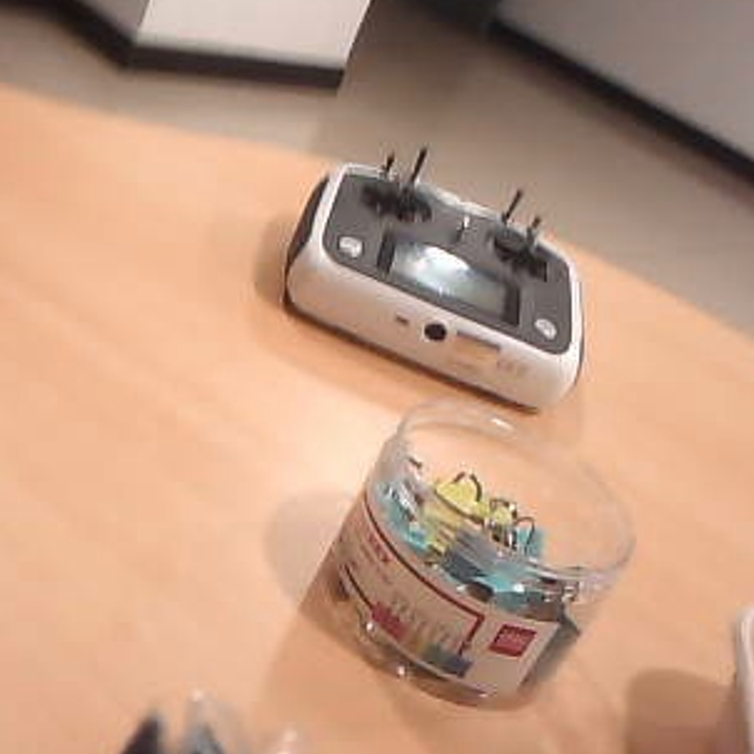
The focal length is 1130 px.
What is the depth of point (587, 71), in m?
5.632
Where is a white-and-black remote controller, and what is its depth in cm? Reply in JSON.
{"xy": [403, 265], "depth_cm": 63.3}
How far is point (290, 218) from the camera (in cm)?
75.3
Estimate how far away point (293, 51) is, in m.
3.886
